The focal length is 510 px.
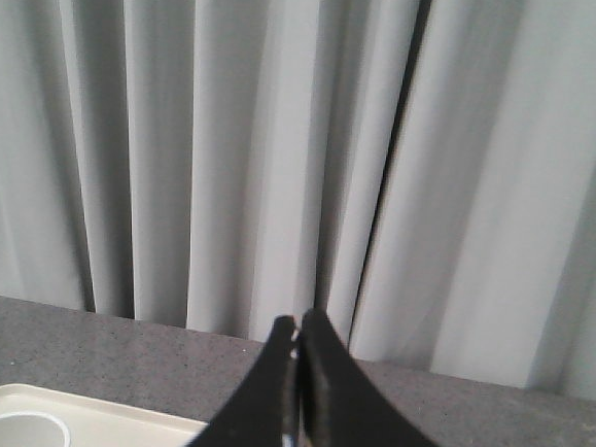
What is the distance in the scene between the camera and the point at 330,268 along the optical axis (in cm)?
68.9

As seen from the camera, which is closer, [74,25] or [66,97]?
[74,25]

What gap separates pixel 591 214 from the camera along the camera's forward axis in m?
0.592

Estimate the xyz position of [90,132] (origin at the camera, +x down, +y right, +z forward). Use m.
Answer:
(-0.122, -0.277, 0.677)

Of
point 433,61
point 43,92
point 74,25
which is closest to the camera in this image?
point 433,61

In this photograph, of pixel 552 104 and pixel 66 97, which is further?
pixel 66 97

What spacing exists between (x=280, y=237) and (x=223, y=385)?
200 mm

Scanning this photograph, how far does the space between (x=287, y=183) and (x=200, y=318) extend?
0.253 metres

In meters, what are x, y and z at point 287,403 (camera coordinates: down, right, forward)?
(0.027, -0.002, 0.078)

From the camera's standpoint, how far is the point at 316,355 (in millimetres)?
91

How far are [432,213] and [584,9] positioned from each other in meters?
0.271

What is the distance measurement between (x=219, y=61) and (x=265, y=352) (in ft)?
1.887

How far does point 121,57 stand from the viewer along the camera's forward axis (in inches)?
26.69

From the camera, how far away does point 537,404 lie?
650 mm

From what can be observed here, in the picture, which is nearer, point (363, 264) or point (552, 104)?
point (552, 104)

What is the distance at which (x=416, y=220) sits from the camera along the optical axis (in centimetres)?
63.3

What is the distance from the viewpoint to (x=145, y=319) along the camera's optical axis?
77.1 cm

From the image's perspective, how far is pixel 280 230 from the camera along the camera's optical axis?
0.673 meters

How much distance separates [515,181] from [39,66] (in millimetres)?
624

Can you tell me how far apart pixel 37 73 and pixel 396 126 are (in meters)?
0.474

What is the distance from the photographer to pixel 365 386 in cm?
8.1

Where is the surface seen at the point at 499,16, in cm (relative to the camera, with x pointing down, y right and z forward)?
(-22.7, 22.2, 55.8)

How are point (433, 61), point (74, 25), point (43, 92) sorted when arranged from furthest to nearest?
point (43, 92) → point (74, 25) → point (433, 61)
